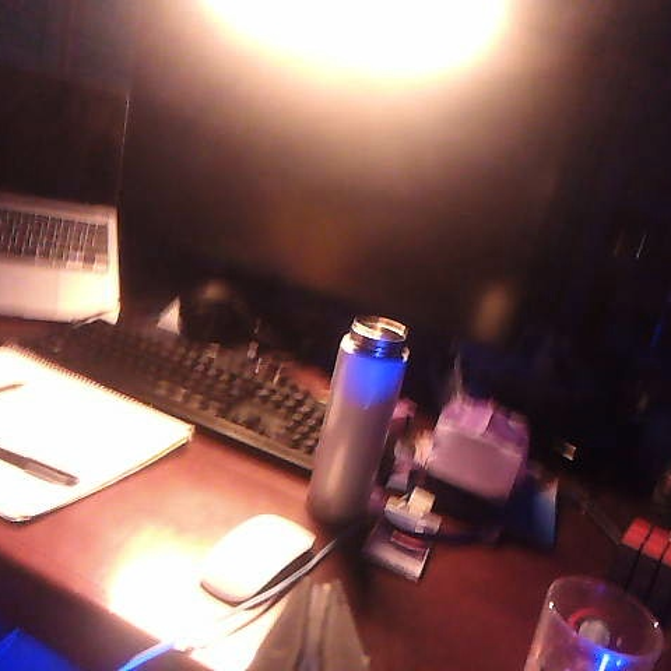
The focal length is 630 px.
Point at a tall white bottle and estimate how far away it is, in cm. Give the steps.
Position in the image: (372, 359)
Edge pixels: (331, 523), (382, 318)
Size in pixels = sqrt((382 - 331)^2 + (523 - 318)^2) = 211 px
Physical size: about 21.3 cm
Distance from the camera = focal length * physical size / size in pixels = 630 * 21.3 / 211 = 63.6 cm
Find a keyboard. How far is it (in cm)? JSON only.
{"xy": [235, 394], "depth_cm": 79.6}
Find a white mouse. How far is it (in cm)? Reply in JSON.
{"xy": [266, 544], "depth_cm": 56.3}
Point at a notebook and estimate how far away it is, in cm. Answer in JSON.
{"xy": [45, 413], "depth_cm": 69.4}
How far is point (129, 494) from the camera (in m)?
0.607
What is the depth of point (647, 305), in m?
0.905
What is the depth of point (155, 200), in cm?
108.5
